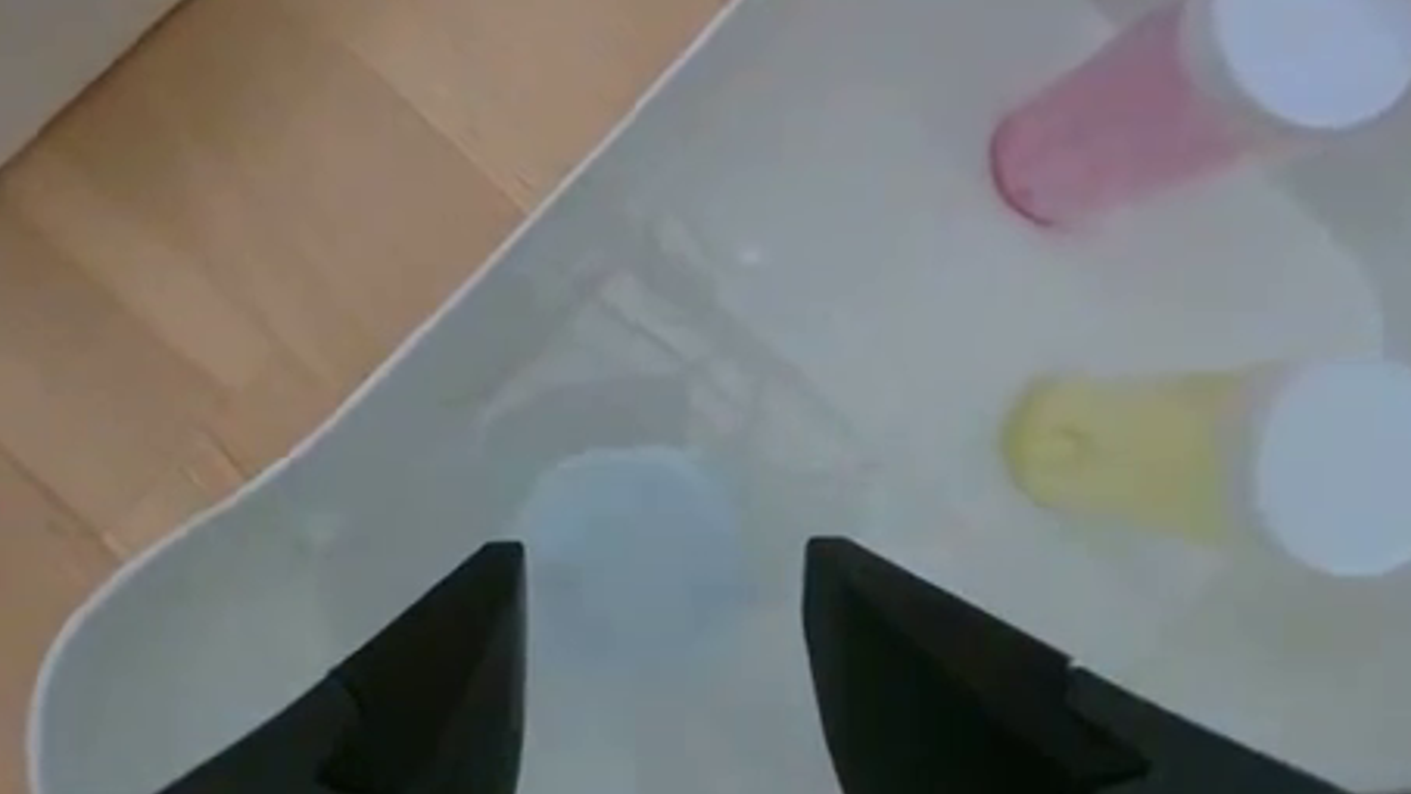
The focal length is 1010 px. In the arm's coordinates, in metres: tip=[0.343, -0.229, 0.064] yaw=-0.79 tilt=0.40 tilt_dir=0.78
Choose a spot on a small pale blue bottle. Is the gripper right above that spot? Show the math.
Small pale blue bottle: at (633, 552)
Where the gripper would land: (649, 546)
Offset right in the picture ≈ -0.004 m
Offset up in the picture ≈ -0.001 m
Picture right, in the arm's axes = (cos(yaw), sin(yaw)) = (cos(-0.79), sin(-0.79)) = (0.704, -0.710)
Picture up, in the arm's axes = (-sin(yaw), cos(yaw)) = (0.710, 0.704)
Move = offset right * picture right + offset up * picture up = -0.004 * (0.704, -0.710) + (-0.001) * (0.710, 0.704) = (-0.004, 0.002) m
New position = tip + move = (0.343, -0.229) + (-0.004, 0.002) = (0.339, -0.227) m
Length of the move = sqrt((-0.004)^2 + 0.002^2) = 0.004 m
Lined up (within 0.02 m)? 0.004 < 0.02, so yes
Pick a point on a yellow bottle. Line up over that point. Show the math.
Yellow bottle: at (1147, 453)
Where the gripper would land: (649, 546)
Offset right in the picture ≈ 0.067 m
Offset up in the picture ≈ 0.017 m
Picture right, in the arm's axes = (cos(yaw), sin(yaw)) = (cos(-0.79), sin(-0.79)) = (0.704, -0.710)
Picture up, in the arm's axes = (-sin(yaw), cos(yaw)) = (0.710, 0.704)
Move = offset right * picture right + offset up * picture up = 0.067 * (0.704, -0.710) + 0.017 * (0.710, 0.704) = (0.059, -0.036) m
New position = tip + move = (0.343, -0.229) + (0.059, -0.036) = (0.402, -0.265) m
Length of the move = sqrt(0.059^2 + (-0.036)^2) = 0.069 m
Lined up already (within 0.02 m)? 0.069 >= 0.02, so no
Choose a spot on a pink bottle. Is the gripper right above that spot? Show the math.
Pink bottle: at (1135, 126)
Where the gripper would land: (649, 546)
Offset right in the picture ≈ 0.063 m
Offset up in the picture ≈ 0.060 m
Picture right, in the arm's axes = (cos(yaw), sin(yaw)) = (cos(-0.79), sin(-0.79)) = (0.704, -0.710)
Picture up, in the arm's axes = (-sin(yaw), cos(yaw)) = (0.710, 0.704)
Move = offset right * picture right + offset up * picture up = 0.063 * (0.704, -0.710) + 0.060 * (0.710, 0.704) = (0.087, -0.002) m
New position = tip + move = (0.343, -0.229) + (0.087, -0.002) = (0.430, -0.231) m
Length of the move = sqrt(0.087^2 + (-0.002)^2) = 0.087 m
Lined up (within 0.02 m)? 0.087 >= 0.02, so no
